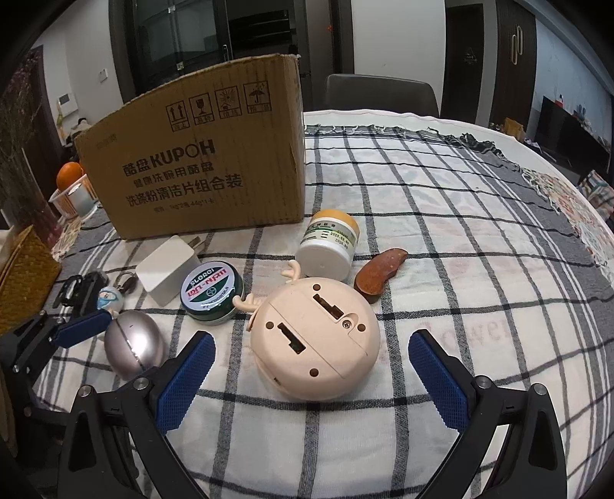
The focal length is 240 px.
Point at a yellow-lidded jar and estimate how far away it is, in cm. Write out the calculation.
Position in the image: (330, 246)
Edge pixels: (302, 238), (354, 251)
Size in the image = √((354 − 302)² + (251 − 238)²) = 54 px
Actual size ≈ 3.6 cm
Depth = focal length × actual size ÷ size in the image = 240 × 3.6 ÷ 54 = 16.0 cm
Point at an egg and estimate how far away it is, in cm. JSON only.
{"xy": [132, 342], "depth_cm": 11.8}
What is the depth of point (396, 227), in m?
0.209
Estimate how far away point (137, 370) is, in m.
0.110
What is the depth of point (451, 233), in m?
0.201
